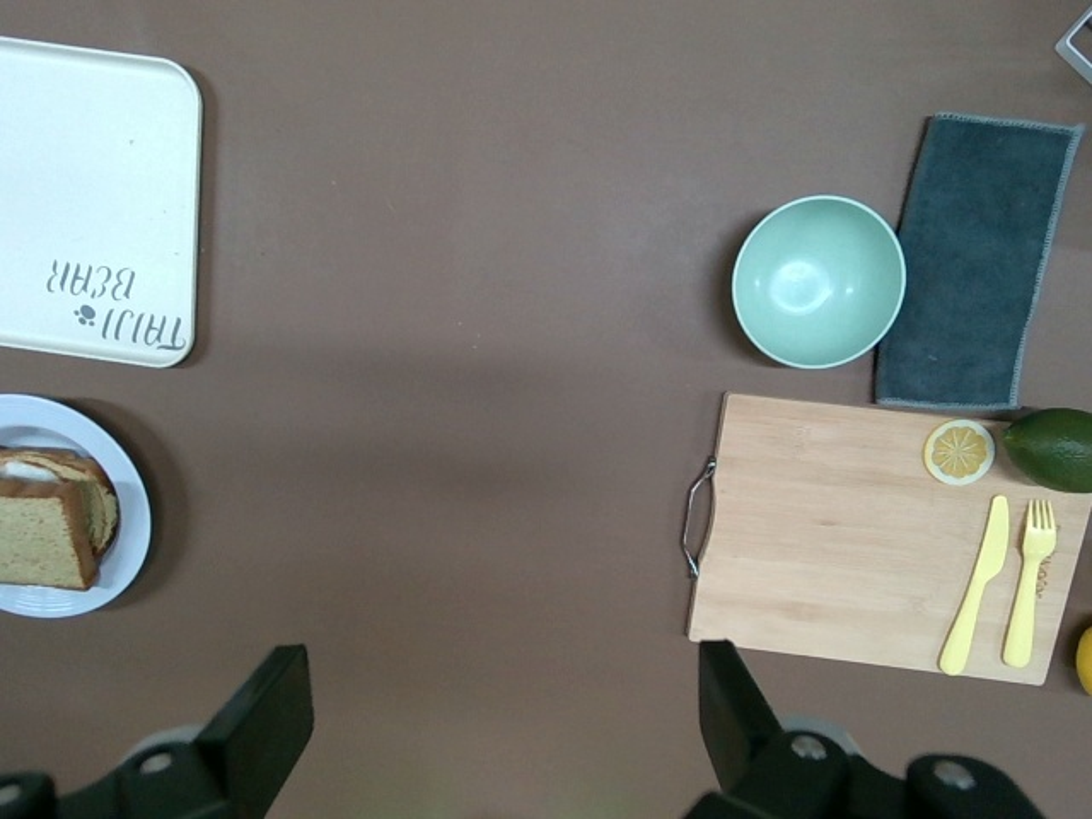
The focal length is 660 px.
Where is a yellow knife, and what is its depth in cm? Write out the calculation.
Pixel: (995, 541)
Opposite edges: (950, 674), (1008, 501)
Apparent size = sqrt((1008 - 950)^2 + (674 - 501)^2) = 182 px
True size ≈ 16.8 cm
Depth = focal length * true size / apparent size = 660 * 16.8 / 182 = 60.9 cm
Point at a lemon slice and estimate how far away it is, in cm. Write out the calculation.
Pixel: (958, 453)
Opposite edges: (923, 453), (993, 453)
Apparent size = 993 - 923 = 70 px
True size ≈ 5.9 cm
Depth = focal length * true size / apparent size = 660 * 5.9 / 70 = 55.6 cm
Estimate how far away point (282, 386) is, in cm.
60.9
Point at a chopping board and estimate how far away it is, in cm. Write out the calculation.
Pixel: (840, 553)
Opposite edges: (877, 663), (909, 412)
Apparent size = sqrt((909 - 877)^2 + (663 - 412)^2) = 253 px
True size ≈ 23.5 cm
Depth = focal length * true size / apparent size = 660 * 23.5 / 253 = 61.3 cm
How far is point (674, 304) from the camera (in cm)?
57.4
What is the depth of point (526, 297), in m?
0.581
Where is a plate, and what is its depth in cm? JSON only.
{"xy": [31, 422], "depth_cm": 59.9}
